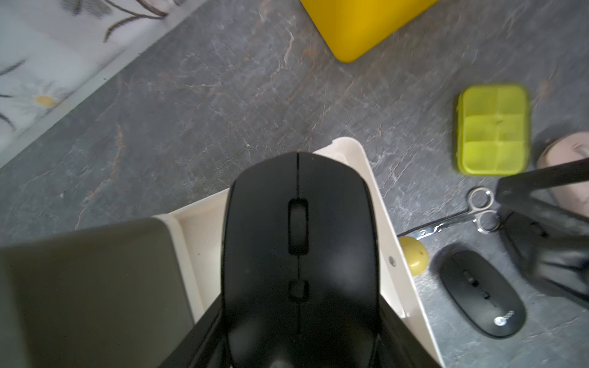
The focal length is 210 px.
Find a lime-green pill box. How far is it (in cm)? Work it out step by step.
Location: (494, 106)
Edges: (493, 84), (493, 174)
Size in pixels = 174 - 84 = 90 px
Physical size: about 9.5 cm
Depth = focal length * physical size / size in pixels = 210 * 9.5 / 90 = 22.2 cm
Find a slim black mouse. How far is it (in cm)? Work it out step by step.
Location: (481, 292)
Edges: (461, 310), (504, 278)
Size in pixels = sqrt((504 - 461)^2 + (310 - 278)^2) = 54 px
Physical size: about 5.6 cm
Depth = focal length * physical size / size in pixels = 210 * 5.6 / 54 = 21.8 cm
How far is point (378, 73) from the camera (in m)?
0.262
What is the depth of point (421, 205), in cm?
25.6
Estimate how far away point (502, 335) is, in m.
0.221
